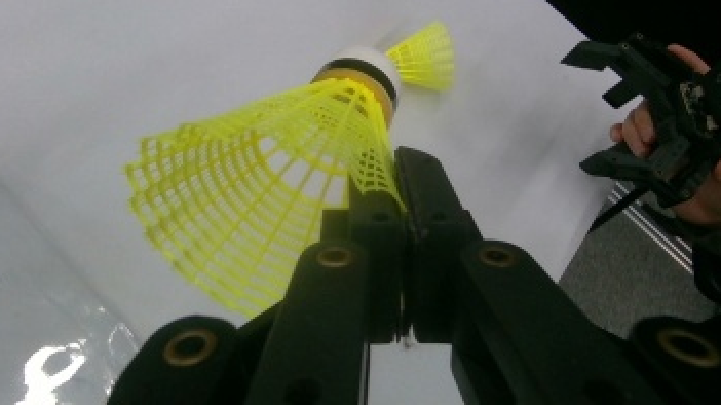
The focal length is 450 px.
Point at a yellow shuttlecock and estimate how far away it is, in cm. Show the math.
Position in the image: (422, 56)
Edge pixels: (412, 35), (446, 89)
Span in the image = sqrt((446 - 412)**2 + (89 - 35)**2) = 64 px
Actual span ~ 5.8 cm
Depth = focal length * actual span / span in the image = 450 * 5.8 / 64 = 40.8 cm
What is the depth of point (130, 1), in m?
0.38
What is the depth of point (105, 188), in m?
0.31
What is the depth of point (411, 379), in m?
0.32
